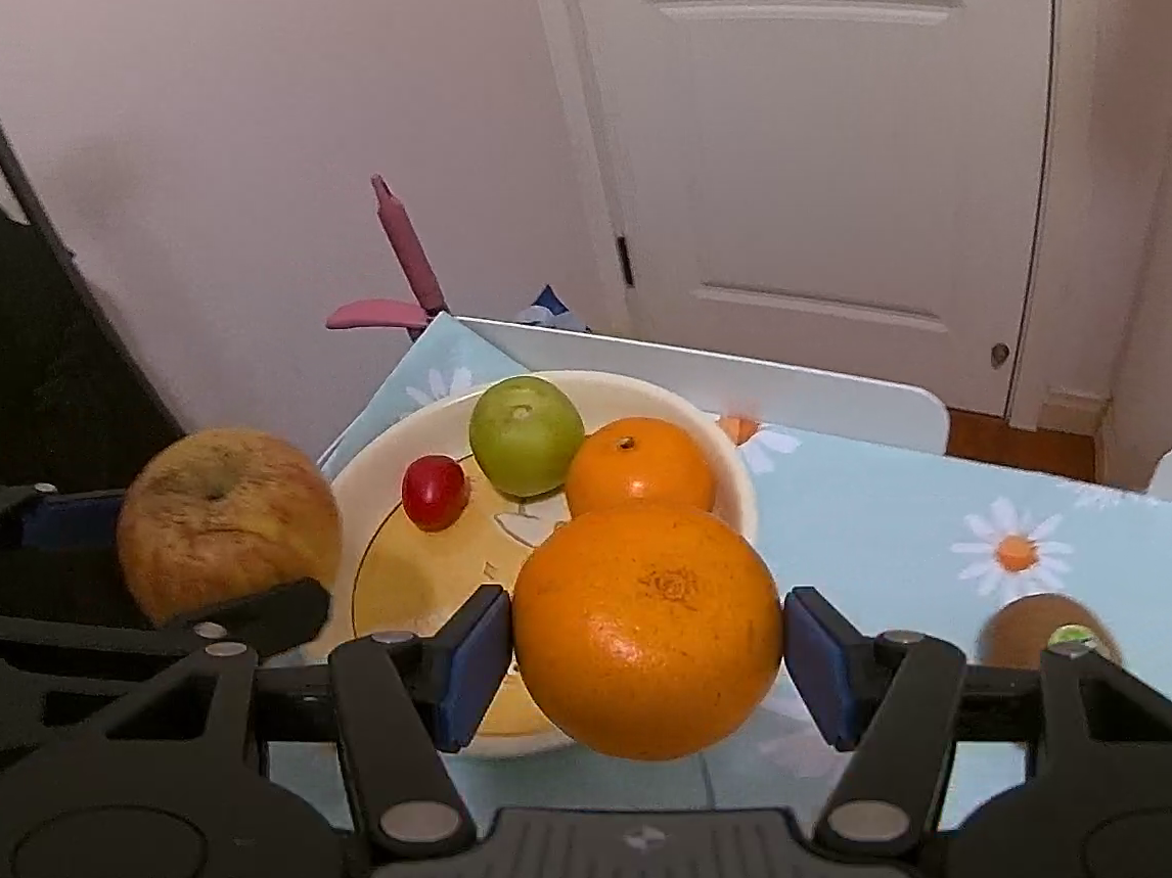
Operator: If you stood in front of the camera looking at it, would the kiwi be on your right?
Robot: No
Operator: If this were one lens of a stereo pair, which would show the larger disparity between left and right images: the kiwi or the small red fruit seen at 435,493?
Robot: The kiwi
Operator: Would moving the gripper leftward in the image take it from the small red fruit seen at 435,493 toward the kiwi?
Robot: No
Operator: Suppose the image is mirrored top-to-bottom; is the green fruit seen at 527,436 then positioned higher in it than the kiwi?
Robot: No
